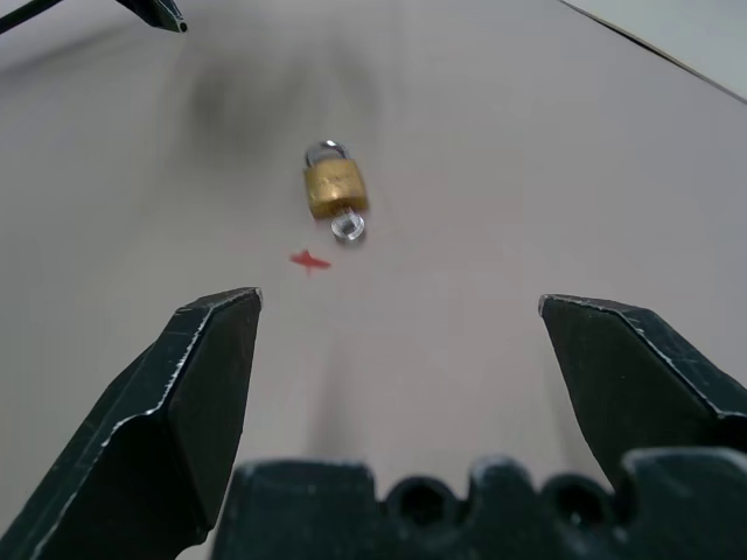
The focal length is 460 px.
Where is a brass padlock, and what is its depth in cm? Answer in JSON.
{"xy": [335, 187], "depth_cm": 19.5}
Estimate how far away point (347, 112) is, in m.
0.243
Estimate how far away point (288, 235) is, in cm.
20.0
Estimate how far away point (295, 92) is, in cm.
25.7
